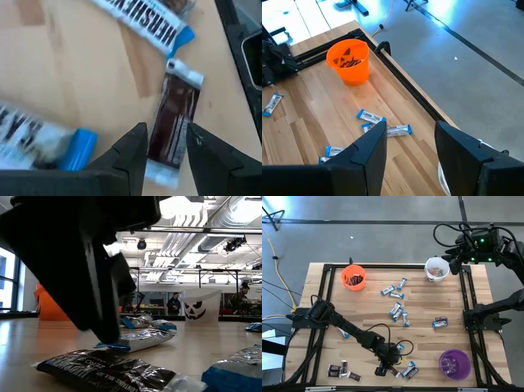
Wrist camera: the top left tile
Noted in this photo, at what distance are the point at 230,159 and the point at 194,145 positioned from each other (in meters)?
0.026

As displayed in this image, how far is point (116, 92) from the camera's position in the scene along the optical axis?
0.120 meters

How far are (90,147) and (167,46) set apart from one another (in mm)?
84

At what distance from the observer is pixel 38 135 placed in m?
0.103

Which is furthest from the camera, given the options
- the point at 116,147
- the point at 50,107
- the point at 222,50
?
the point at 222,50

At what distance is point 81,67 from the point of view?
11.6 centimetres

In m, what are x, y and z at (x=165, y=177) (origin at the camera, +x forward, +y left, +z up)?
(0.117, -0.021, -0.049)

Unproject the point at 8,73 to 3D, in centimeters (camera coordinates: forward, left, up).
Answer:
(10.5, 6.1, 1.3)

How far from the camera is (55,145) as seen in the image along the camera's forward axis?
105 millimetres

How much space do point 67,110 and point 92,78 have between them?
0.075ft

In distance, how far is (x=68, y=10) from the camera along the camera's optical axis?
0.119m

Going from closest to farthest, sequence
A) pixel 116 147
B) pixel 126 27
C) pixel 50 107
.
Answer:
pixel 116 147
pixel 50 107
pixel 126 27

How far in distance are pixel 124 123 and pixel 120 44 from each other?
0.166ft

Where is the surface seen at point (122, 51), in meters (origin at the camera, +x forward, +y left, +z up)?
(0.126, 0.005, 0.030)

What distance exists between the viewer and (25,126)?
4.02 inches

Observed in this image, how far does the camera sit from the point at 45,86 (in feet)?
0.357

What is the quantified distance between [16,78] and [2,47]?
0.017 metres

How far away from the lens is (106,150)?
113 mm

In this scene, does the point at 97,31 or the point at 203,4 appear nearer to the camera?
the point at 97,31

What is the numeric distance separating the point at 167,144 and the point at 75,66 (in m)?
0.072

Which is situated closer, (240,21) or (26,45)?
(26,45)

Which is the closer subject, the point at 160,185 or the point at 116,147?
the point at 116,147

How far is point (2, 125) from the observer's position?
10.0 centimetres
